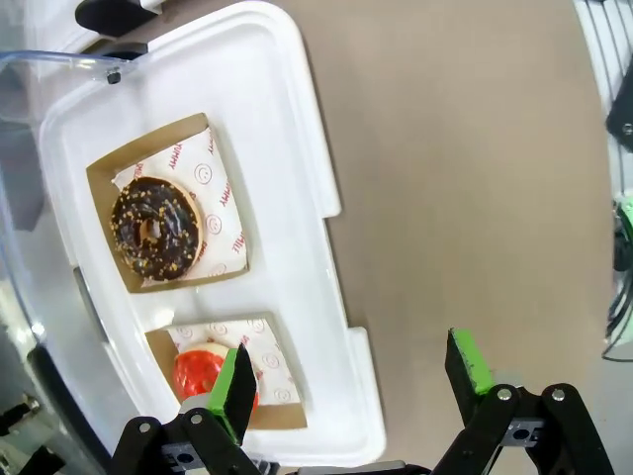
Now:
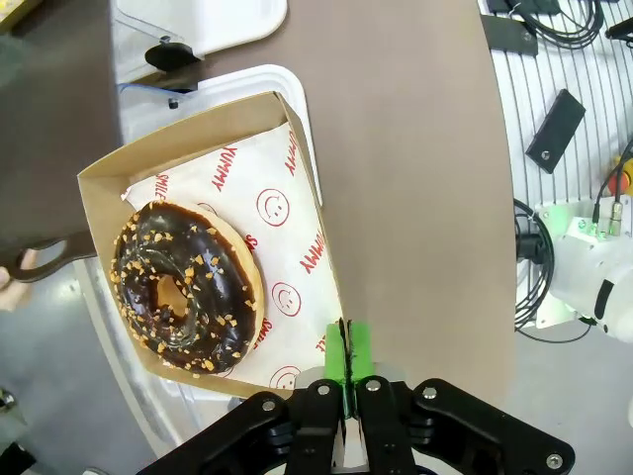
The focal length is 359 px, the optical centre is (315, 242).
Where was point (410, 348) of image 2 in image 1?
hidden
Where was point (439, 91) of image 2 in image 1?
[508, 31]
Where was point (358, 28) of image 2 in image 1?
out of view
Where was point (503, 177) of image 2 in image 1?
[601, 159]
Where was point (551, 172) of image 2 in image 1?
[632, 151]
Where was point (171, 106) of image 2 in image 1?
[110, 81]
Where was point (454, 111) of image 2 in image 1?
[531, 60]
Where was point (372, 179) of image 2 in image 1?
[417, 165]
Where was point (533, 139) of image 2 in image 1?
[611, 107]
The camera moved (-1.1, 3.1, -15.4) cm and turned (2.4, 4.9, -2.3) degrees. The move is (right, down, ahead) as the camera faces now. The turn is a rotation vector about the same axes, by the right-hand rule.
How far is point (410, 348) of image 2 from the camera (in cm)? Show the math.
In image 1: hidden, so can't triangulate
Estimated depth ≈ 48.6 cm
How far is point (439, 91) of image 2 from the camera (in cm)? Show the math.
In image 1: (508, 31)
Lens distortion: too large to triangulate
Estimated depth ≈ 39.8 cm
